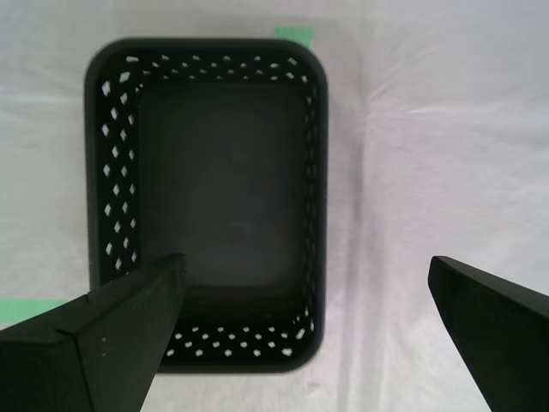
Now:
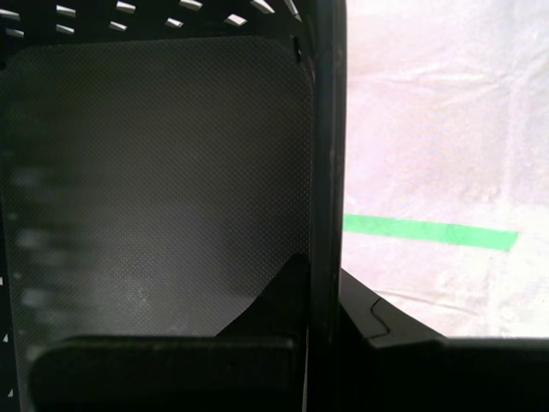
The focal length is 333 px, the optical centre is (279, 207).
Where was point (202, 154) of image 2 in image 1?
out of view
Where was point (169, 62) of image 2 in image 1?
out of view
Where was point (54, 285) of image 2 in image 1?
out of view
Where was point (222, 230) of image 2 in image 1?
out of view
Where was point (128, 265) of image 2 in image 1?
out of view
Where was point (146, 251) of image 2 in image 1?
out of view
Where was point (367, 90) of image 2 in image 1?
out of view
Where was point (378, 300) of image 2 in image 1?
on the gripper
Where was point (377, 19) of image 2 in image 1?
out of view
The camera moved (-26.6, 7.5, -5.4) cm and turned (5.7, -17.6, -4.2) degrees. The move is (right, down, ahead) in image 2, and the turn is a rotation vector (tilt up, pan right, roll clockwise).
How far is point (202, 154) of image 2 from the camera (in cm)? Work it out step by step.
Same point in image 1: out of view, so can't triangulate
Depth ≈ 14.9 cm
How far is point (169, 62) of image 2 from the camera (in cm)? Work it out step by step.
Same point in image 1: out of view, so can't triangulate
Depth ≈ 14.8 cm
